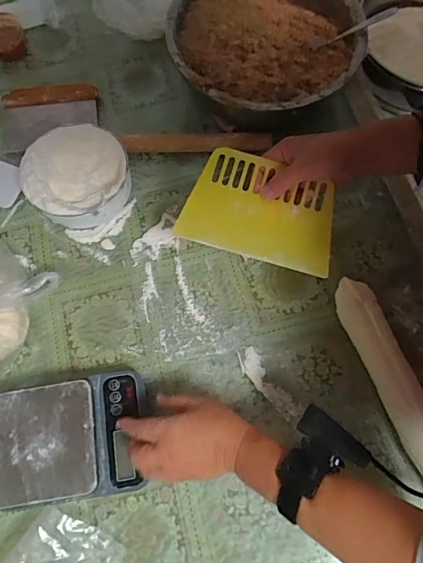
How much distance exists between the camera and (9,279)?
1.774 feet

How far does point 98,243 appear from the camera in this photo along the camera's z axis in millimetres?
586

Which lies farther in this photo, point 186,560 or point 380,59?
point 380,59

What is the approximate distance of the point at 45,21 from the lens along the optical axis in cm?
70.3

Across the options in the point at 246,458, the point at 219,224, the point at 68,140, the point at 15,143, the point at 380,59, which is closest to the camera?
the point at 246,458

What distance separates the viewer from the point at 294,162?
45.3cm

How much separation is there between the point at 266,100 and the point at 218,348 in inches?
13.03

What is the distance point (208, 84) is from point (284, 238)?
233 millimetres

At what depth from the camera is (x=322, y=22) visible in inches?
24.42

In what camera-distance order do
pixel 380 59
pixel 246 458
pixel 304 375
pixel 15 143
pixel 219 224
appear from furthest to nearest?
pixel 380 59, pixel 15 143, pixel 304 375, pixel 219 224, pixel 246 458

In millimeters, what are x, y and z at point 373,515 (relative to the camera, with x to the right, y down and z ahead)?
(127, 183, 332)

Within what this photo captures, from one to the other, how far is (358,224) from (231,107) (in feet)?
0.764

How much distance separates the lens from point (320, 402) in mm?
509

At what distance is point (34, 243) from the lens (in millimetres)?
599

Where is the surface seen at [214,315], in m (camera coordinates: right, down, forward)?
(0.004, 0.044, 0.552)

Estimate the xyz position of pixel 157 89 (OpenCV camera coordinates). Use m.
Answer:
(-0.086, -0.306, 0.673)

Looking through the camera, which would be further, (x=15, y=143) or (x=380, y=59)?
(x=380, y=59)

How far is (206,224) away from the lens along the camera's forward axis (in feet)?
1.515

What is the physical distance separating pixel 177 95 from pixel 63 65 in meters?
0.201

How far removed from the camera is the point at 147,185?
0.619m

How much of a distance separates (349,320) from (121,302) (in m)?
0.293

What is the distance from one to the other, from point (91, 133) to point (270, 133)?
251mm

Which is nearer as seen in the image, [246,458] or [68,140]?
[246,458]
